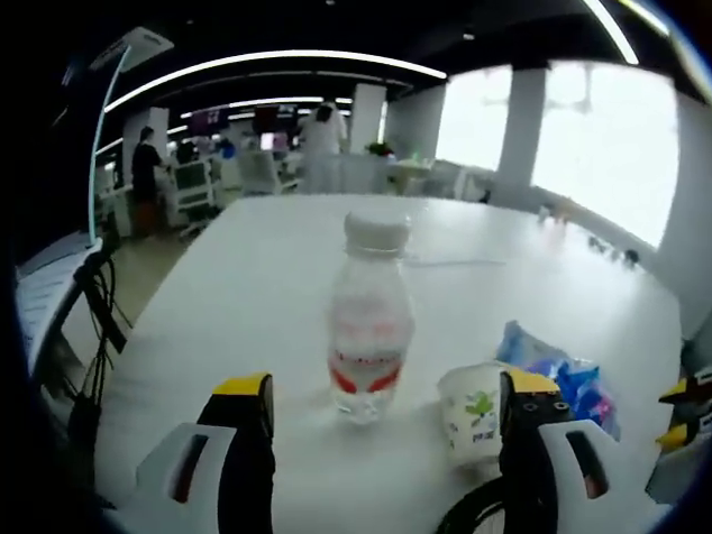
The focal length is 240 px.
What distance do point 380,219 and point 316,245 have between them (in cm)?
40.5

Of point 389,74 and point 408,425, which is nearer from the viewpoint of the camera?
point 408,425

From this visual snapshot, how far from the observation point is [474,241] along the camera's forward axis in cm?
59.8

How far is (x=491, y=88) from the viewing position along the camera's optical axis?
89.60 inches

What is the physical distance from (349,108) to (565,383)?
19.343 feet

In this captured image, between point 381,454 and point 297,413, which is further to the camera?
point 297,413

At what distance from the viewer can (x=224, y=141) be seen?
2693 millimetres

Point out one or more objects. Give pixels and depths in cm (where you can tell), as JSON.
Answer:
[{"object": "clear plastic bottle", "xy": [367, 319]}, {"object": "white table", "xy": [266, 279], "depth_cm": 37.6}, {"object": "blue packet", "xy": [567, 378], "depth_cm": 16.4}, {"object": "white paper cup", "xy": [473, 410], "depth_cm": 13.8}]

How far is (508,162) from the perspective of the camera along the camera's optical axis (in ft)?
7.613

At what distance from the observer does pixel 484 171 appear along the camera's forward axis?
8.472 feet

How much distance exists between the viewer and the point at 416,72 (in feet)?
11.030

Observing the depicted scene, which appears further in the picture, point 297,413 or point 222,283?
point 222,283

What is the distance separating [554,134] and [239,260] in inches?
118.10

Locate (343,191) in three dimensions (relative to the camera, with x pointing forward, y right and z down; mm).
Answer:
(1270, -76, -417)

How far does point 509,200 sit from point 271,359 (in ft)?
9.970

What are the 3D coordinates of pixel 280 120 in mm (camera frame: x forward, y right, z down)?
(2561, -1022, -1888)

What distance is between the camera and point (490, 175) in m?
2.546

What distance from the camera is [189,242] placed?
224.1cm
